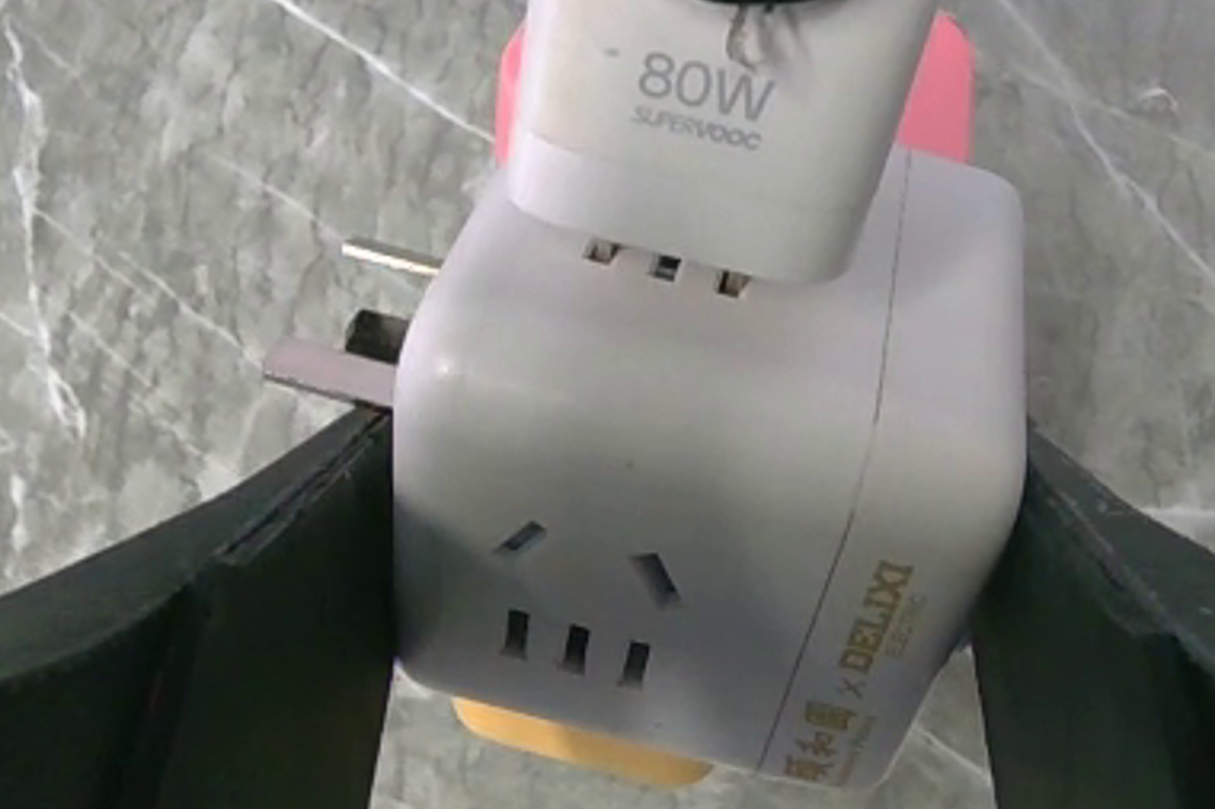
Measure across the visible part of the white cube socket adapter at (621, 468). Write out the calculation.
Physical size ~ 5.7 cm
Endpoints: (394, 468), (1021, 468)
Size in the image = 1021 - 394 = 627 px
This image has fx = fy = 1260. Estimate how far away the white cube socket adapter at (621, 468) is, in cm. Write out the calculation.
Distance from the camera = focal length * physical size / size in the image = 1260 * 5.7 / 627 = 11.5 cm
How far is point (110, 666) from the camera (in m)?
0.075
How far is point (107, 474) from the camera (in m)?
0.287
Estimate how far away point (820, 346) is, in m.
0.113
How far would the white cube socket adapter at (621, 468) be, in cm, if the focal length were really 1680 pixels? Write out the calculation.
Distance from the camera = focal length * physical size / size in the image = 1680 * 5.7 / 627 = 15.3 cm
